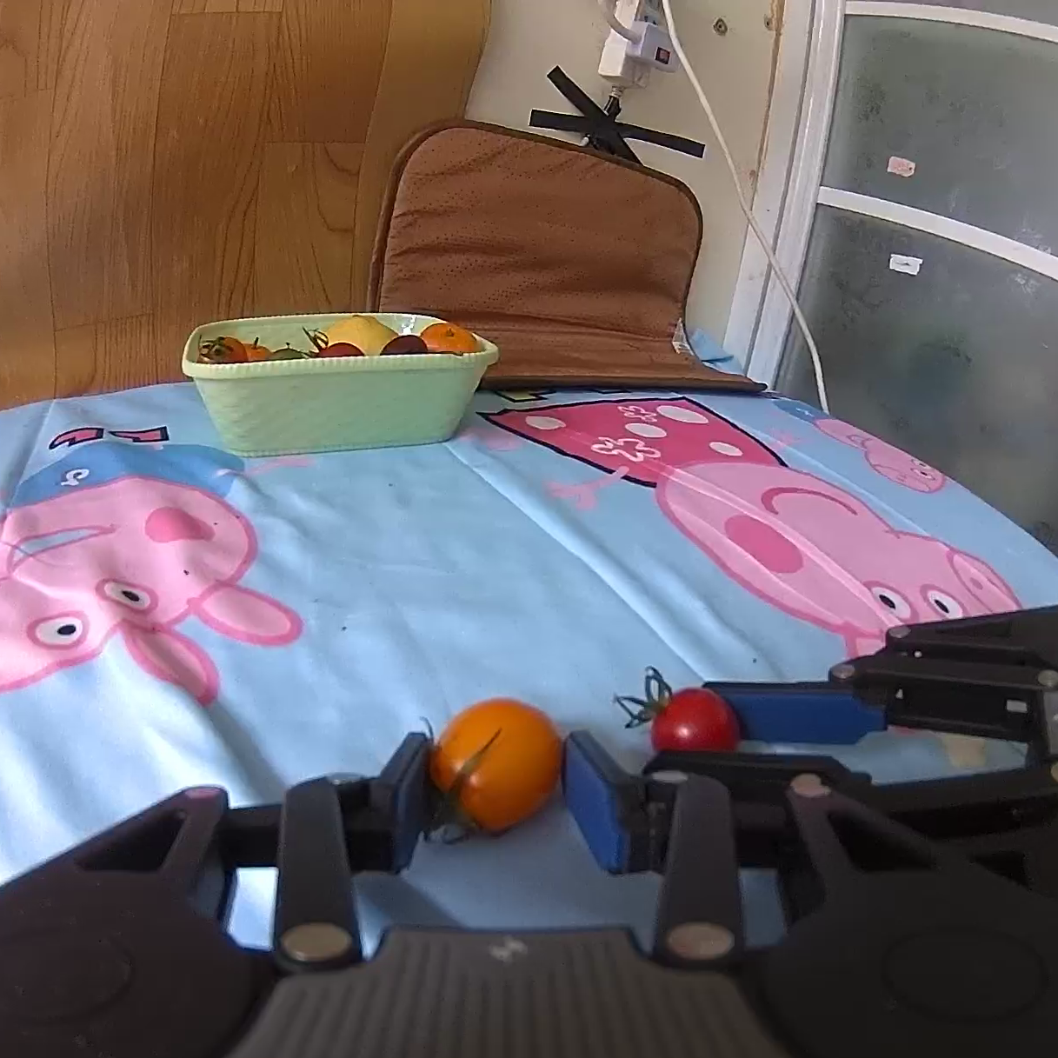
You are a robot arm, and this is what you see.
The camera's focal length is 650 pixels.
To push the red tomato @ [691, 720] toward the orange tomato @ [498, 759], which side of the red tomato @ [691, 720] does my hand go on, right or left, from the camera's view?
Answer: right
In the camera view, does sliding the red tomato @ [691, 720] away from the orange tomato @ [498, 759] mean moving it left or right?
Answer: right
